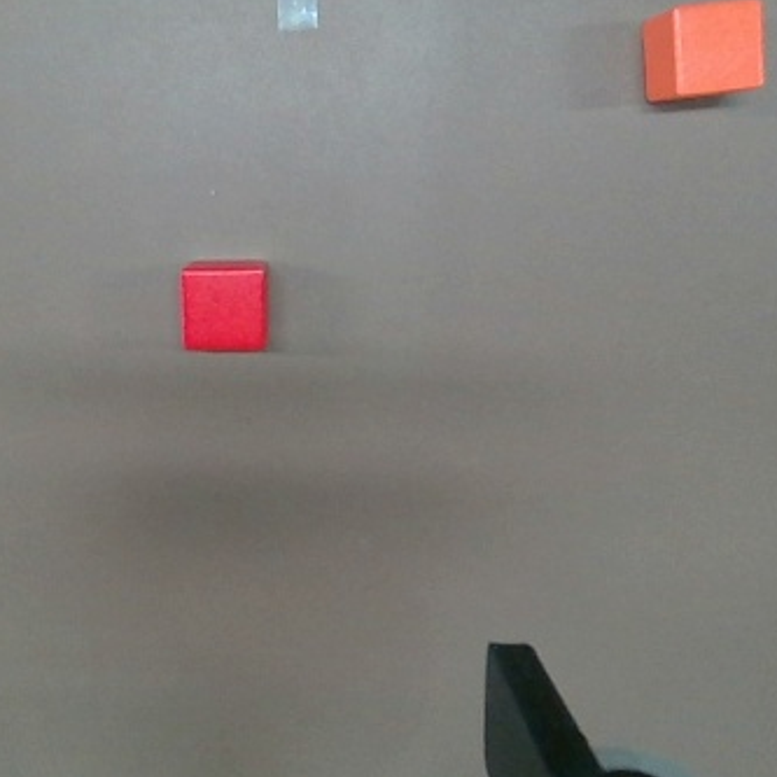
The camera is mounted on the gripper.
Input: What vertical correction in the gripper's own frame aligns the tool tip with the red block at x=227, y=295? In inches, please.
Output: 1.8 up
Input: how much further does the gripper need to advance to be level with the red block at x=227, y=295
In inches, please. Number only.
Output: 14.8
